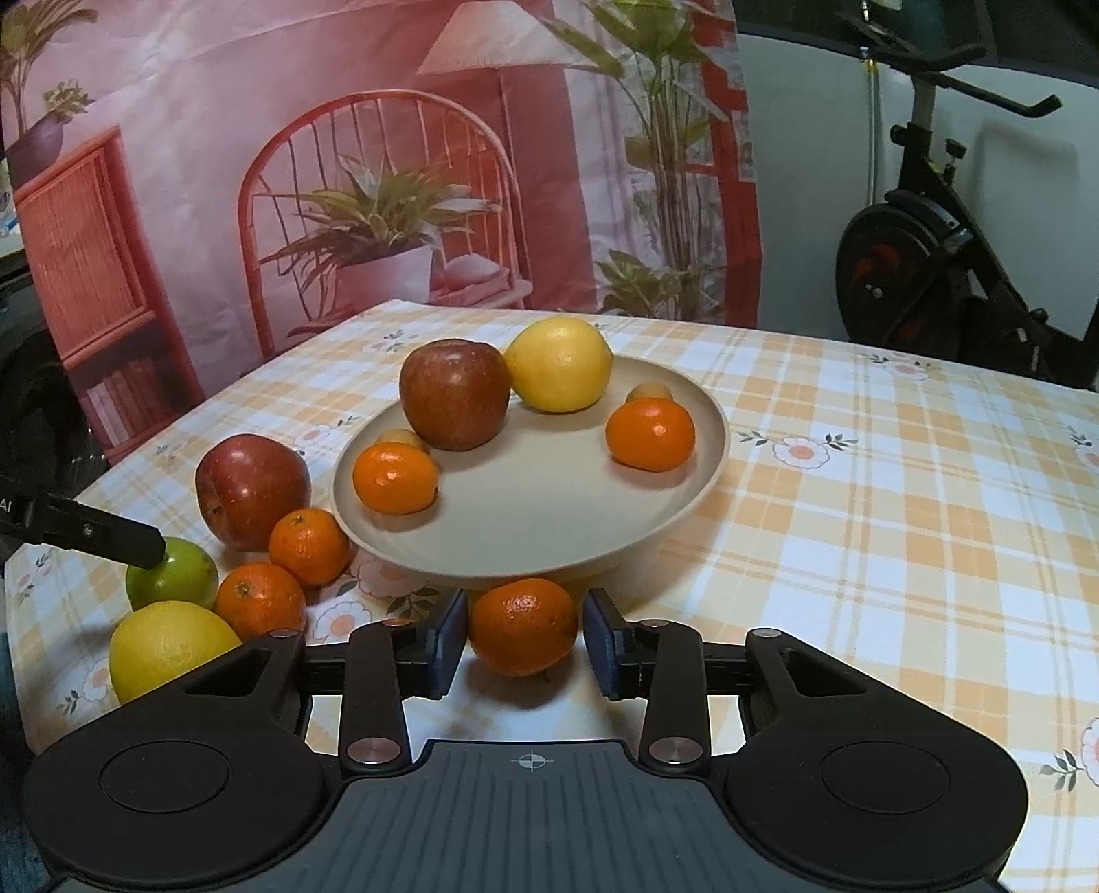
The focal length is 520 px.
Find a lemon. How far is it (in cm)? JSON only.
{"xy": [558, 360], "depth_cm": 27.3}
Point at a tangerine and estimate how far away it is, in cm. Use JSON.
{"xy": [650, 432], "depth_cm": 22.9}
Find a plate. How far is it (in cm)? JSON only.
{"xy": [540, 500], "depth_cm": 24.2}
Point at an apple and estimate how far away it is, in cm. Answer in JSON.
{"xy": [249, 481], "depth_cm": 21.8}
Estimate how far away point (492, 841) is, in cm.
4.4
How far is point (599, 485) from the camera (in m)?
0.24
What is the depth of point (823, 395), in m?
0.29
